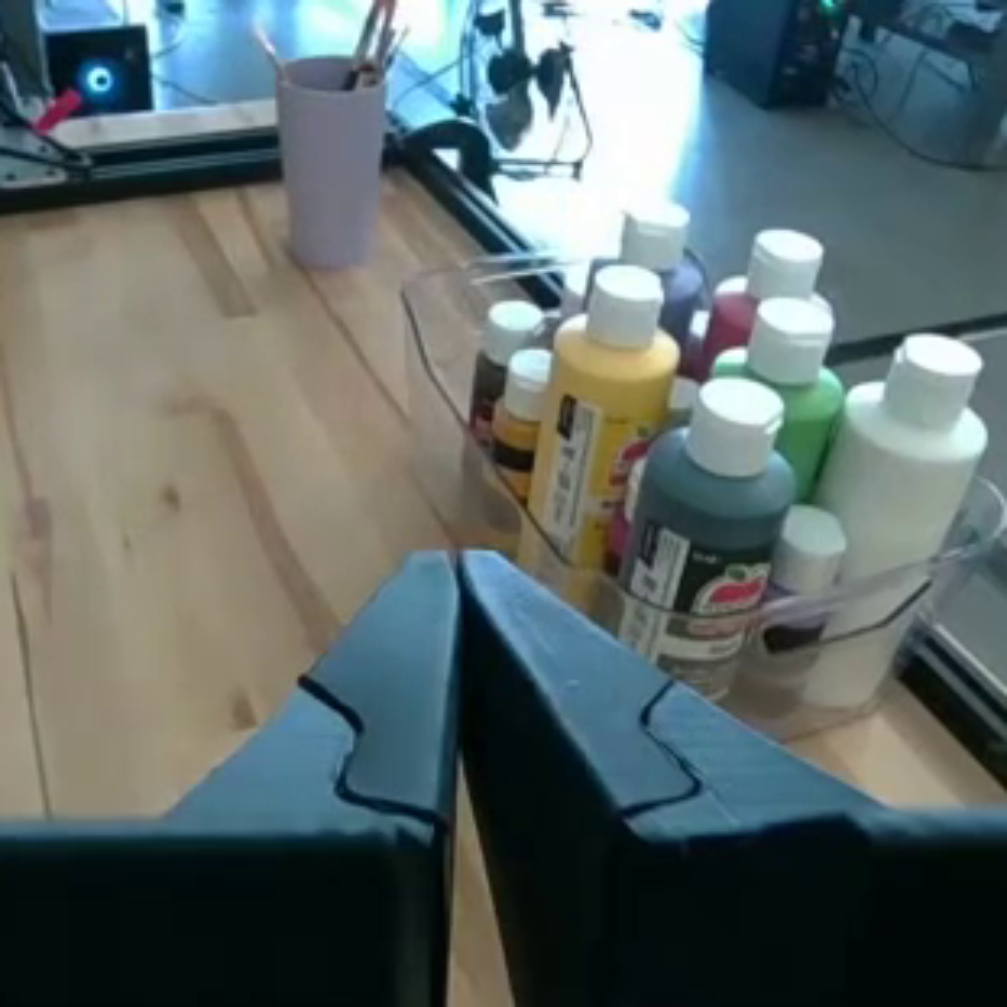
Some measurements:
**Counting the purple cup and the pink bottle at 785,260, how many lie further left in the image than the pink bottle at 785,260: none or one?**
One

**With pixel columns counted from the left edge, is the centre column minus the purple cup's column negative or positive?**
Positive

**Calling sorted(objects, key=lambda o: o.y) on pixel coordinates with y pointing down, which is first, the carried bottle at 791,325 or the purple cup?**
The purple cup

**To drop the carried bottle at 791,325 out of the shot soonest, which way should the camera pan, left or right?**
Left

